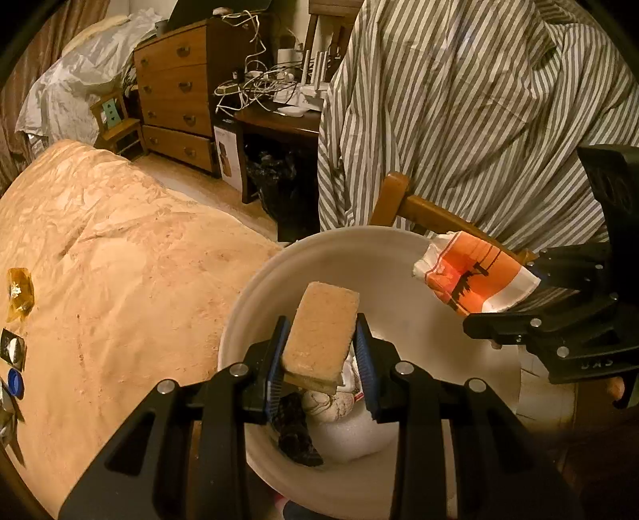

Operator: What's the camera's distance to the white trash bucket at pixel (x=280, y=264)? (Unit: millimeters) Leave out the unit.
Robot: 189
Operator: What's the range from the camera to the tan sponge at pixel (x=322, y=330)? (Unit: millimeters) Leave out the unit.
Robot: 99
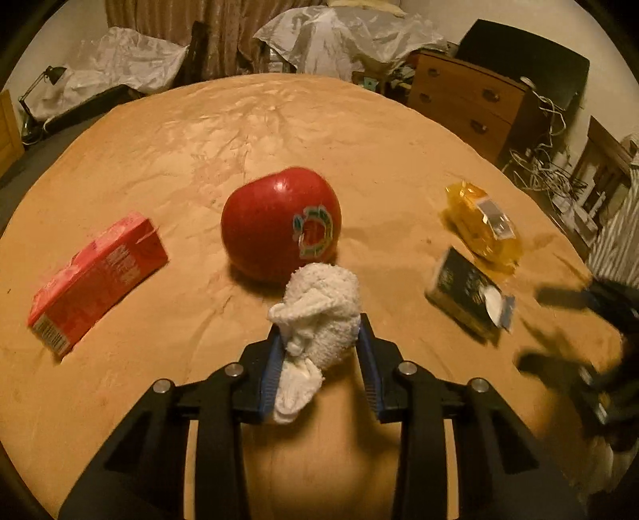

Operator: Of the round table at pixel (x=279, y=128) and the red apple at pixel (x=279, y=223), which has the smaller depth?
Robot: red apple
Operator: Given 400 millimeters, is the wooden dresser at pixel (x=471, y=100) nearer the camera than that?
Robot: Nope
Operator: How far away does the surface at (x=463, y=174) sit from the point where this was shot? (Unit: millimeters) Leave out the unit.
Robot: 336
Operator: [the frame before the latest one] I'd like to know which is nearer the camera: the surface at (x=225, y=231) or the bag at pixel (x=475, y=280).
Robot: bag at pixel (x=475, y=280)
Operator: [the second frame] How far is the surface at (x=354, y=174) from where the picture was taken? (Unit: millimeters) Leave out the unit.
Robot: 274
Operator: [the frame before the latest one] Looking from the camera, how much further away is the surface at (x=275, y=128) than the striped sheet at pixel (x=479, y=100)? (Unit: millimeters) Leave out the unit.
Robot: 290
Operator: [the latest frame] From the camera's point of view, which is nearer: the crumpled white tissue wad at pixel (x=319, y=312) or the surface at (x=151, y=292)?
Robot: crumpled white tissue wad at pixel (x=319, y=312)
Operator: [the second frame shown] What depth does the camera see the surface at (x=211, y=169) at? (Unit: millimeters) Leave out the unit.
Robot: 254
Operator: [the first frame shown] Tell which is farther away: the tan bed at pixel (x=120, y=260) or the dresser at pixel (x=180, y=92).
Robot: dresser
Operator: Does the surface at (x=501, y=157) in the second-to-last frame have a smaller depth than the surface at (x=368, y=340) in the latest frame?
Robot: Nope
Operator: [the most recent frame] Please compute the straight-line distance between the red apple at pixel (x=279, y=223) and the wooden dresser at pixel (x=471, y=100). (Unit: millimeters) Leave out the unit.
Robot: 1301
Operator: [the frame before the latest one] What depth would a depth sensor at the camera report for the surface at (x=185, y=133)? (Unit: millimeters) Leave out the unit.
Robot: 996
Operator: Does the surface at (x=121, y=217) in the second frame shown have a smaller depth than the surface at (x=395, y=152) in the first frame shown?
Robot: Yep
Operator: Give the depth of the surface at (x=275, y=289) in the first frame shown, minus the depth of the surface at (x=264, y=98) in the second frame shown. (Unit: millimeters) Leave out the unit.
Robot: -314
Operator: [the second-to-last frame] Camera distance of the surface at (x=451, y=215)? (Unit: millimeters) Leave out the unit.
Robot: 301
